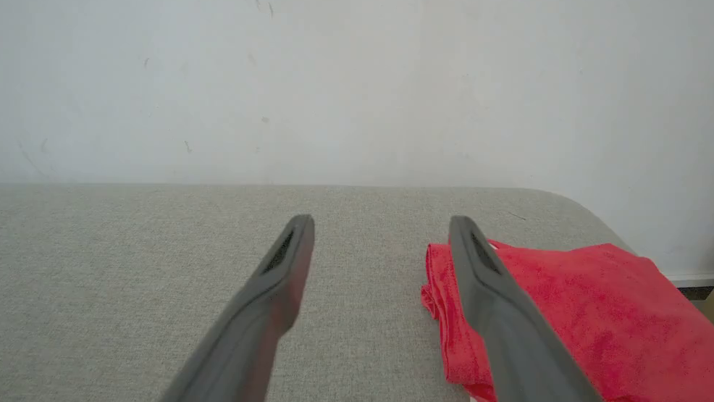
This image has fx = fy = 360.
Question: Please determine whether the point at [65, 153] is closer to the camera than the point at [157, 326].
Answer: no

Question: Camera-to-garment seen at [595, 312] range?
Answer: I'd say 238 mm.

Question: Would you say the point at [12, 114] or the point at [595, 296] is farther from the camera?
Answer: Looks like the point at [12, 114].

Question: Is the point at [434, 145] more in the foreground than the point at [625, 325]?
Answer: no

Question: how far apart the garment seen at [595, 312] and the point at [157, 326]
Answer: approx 301 mm

